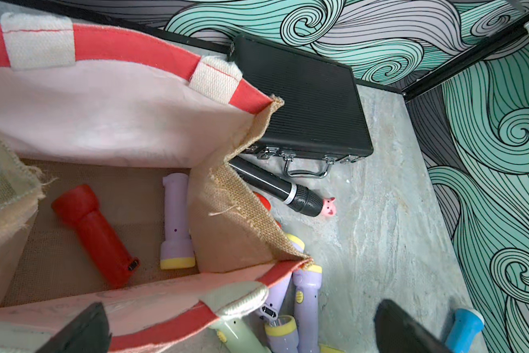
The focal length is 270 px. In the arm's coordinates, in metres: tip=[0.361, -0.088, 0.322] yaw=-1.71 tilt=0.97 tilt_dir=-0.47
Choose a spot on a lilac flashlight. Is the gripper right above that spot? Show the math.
Lilac flashlight: at (176, 226)
Going straight down, the gripper lands at: (165, 297)
Offset right in the image ≈ 0.034 m
Offset up in the image ≈ 0.075 m
Image right, in the arm's axes = (cos(yaw), sin(yaw)) = (cos(-1.71), sin(-1.71)) = (-0.139, -0.990)
Image up, in the arm's axes = (-sin(yaw), cos(yaw)) = (0.990, -0.139)
Move = offset right × image right + offset up × image up = 0.034 × (-0.139, -0.990) + 0.075 × (0.990, -0.139) = (0.070, -0.044) m
Target = tip + move = (0.361, -0.088) + (0.070, -0.044) = (0.431, -0.132) m
Distance to move = √(0.070² + (-0.044)²) = 0.083 m
Lined up (within 0.02 m)? 0.083 ≥ 0.02, so no
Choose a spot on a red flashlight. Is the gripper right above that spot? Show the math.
Red flashlight: at (93, 235)
Going straight down, the gripper lands at: (165, 297)
Offset right in the image ≈ -0.062 m
Offset up in the image ≈ 0.058 m
Image right, in the arm's axes = (cos(yaw), sin(yaw)) = (cos(-1.71), sin(-1.71)) = (-0.139, -0.990)
Image up, in the arm's axes = (-sin(yaw), cos(yaw)) = (0.990, -0.139)
Move = offset right × image right + offset up × image up = -0.062 × (-0.139, -0.990) + 0.058 × (0.990, -0.139) = (0.066, 0.053) m
Target = tip + move = (0.361, -0.088) + (0.066, 0.053) = (0.427, -0.035) m
Distance to move = √(0.066² + 0.053²) = 0.085 m
Lined up (within 0.02 m)? 0.085 ≥ 0.02, so no
